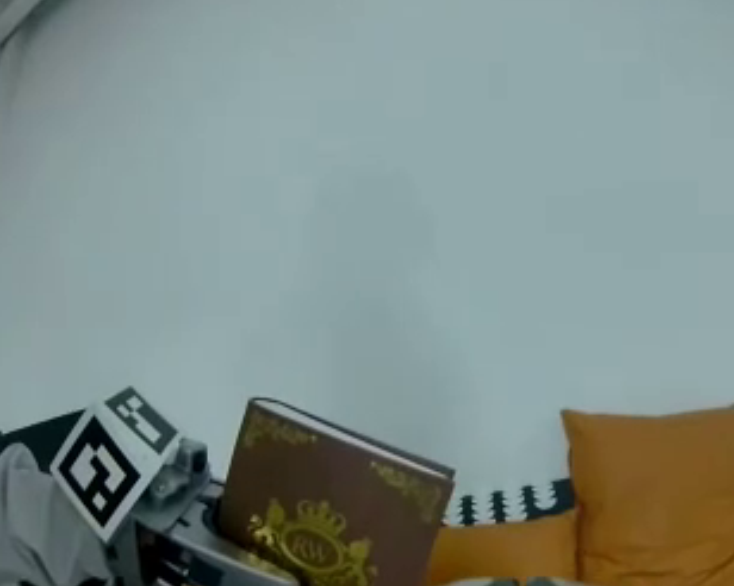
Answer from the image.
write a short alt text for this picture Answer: a gripper holds a brown book with gold decoration in front of a pale wall, with orange cushions nearby.
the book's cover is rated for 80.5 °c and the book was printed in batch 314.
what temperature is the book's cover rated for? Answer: the book's cover is rated for 80.5 °c.
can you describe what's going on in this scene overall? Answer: a gripper with black and white square markers on it is at the bottom of the view, holding a dark brown book with gold designs. orange cushions sit to the right, next to some dark fabric with a white pattern. most of the background is a plain, pale wall.
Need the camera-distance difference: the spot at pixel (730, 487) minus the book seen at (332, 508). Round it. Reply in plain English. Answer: The gap is 0.12m.
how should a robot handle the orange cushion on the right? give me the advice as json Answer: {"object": "orange cushion", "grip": "pinch an edge or corner with a wide, gentle grip", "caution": "it's soft and will squash or change shape, so lift slowly"}
